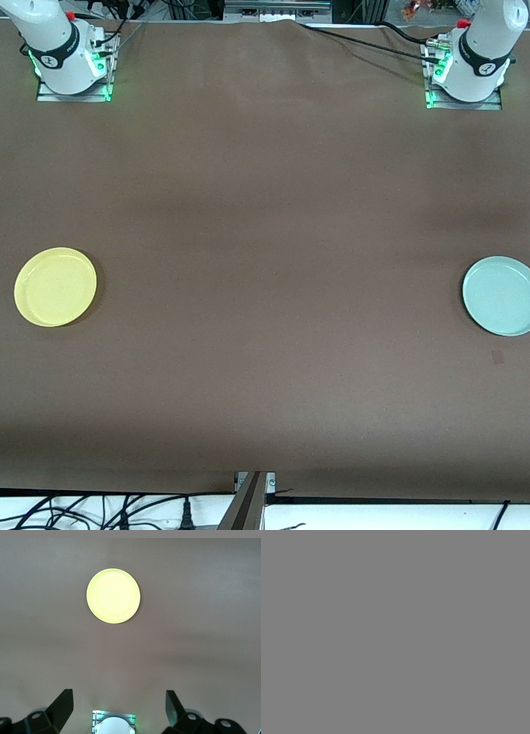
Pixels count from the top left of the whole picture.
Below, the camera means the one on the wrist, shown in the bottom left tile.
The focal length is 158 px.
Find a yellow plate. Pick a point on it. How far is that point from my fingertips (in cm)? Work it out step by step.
Where the fingertips would meet: pixel (121, 694), depth ≈ 16.4 cm
Yellow plate: pixel (113, 596), depth ≈ 55.8 cm
Forward = object depth − fingertip depth = 55.8 − 16.4 = 39.4 cm
Right of the fingertips ≈ -5.3 cm
Down from the fingertips ≈ -20.1 cm
Straight-line distance = √(forward² + right² + down²) = √(39.4² + (-5.3)² + (-20.1)²) = 44.5 cm
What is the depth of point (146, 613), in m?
0.575
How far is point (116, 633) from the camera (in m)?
0.599
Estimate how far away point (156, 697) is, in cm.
67.4
